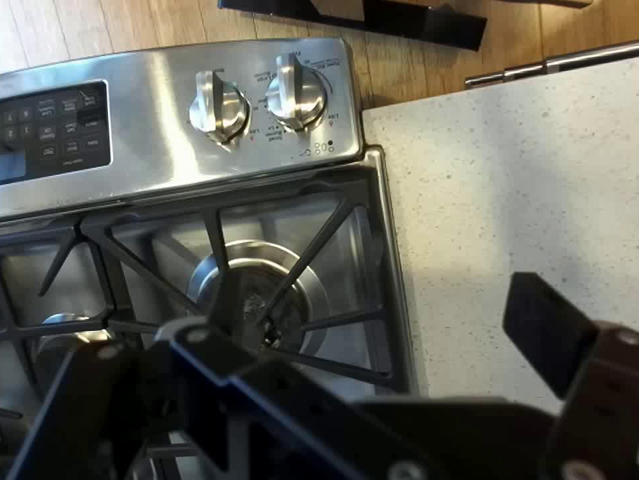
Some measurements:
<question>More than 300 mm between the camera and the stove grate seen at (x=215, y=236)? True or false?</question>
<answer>true</answer>
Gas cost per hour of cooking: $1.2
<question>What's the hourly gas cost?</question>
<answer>$1.2 per hour</answer>
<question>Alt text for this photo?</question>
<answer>A black gripper hovers over a stainless steel gas stove beside a pale speckled countertop.</answer>
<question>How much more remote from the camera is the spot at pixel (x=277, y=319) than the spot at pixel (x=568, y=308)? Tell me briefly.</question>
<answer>332 mm.</answer>
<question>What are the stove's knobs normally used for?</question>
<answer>They are turned to light the burners and adjust their heat.</answer>
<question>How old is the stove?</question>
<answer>Can't tell from the photo.</answer>
